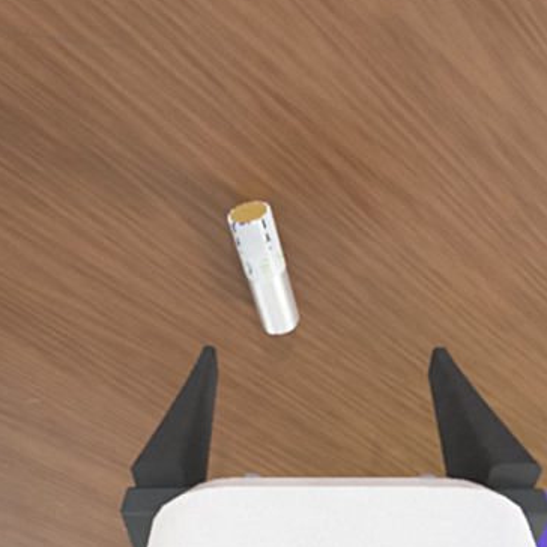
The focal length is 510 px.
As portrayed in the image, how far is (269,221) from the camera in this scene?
0.552ft

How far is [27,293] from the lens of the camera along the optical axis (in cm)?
20.8

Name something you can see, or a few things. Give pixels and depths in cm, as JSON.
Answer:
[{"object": "battery", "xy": [265, 266], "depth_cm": 17.5}]

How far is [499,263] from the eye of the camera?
0.18m

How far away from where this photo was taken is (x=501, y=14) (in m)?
0.13

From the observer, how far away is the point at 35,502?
0.31 meters

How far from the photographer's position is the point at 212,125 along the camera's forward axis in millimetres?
159

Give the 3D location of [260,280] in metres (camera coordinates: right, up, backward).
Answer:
(-0.004, -0.002, -0.178)

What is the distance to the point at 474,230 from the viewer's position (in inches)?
6.97

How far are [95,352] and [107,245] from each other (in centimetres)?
5.9

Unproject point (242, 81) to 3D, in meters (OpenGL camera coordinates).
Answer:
(-0.009, 0.058, -0.150)

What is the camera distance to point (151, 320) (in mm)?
213
